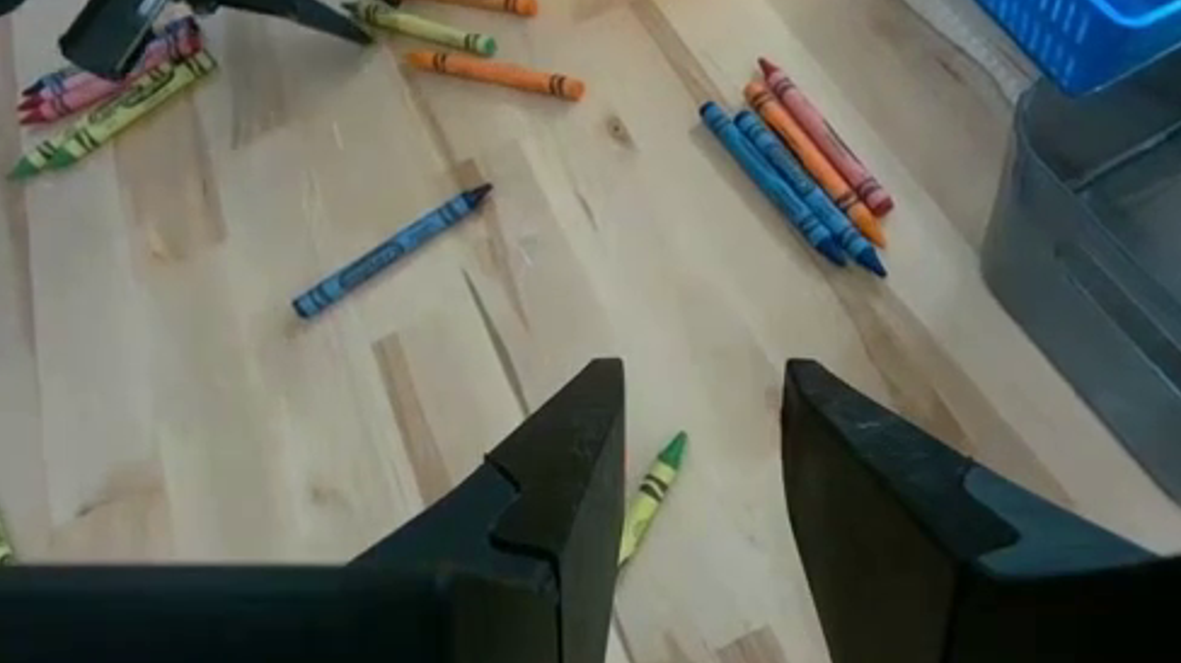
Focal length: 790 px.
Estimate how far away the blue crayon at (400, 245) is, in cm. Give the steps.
Physical span ~ 9.1 cm
Edge pixels: (296, 313), (489, 188)
Span in pixels = sqrt((489 - 296)**2 + (313 - 188)**2) = 230 px
Distance from the camera = focal length * physical span / span in pixels = 790 * 9.1 / 230 = 31.3 cm
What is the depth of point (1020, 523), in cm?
6.5
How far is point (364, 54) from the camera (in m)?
0.382
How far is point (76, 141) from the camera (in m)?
0.370
